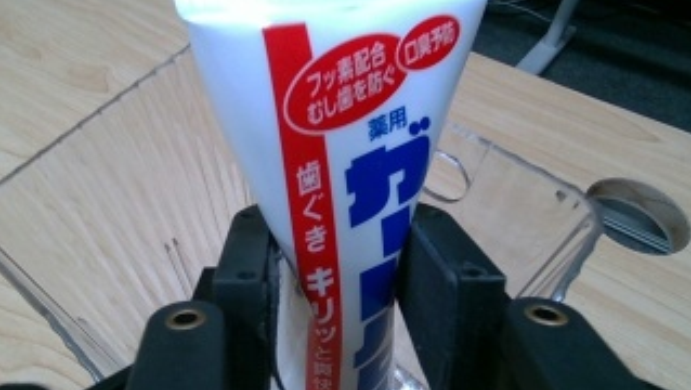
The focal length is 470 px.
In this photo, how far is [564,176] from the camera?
27.0 cm

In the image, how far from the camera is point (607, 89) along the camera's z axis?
143.4cm

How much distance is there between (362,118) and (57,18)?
0.362 meters

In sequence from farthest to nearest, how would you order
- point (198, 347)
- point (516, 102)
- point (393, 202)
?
point (516, 102) > point (393, 202) > point (198, 347)

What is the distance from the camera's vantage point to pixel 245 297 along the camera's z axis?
0.237ft

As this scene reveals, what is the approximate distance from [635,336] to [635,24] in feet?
5.886

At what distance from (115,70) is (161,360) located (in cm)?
29.4

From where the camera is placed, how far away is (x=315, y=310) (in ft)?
0.284

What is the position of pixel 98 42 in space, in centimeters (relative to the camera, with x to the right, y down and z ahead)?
(-17.5, -10.8, 31.8)

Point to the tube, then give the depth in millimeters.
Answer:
(351, 163), 75 millimeters

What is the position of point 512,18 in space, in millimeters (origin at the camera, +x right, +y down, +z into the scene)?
(554, -593, 1652)

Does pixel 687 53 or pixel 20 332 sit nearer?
pixel 20 332

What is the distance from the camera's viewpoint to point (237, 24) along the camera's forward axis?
0.200 feet

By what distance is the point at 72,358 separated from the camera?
179 millimetres

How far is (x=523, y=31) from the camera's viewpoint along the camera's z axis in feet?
5.265

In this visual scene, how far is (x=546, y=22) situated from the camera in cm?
163.4

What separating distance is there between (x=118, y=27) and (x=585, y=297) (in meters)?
0.341

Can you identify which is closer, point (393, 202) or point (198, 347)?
point (198, 347)
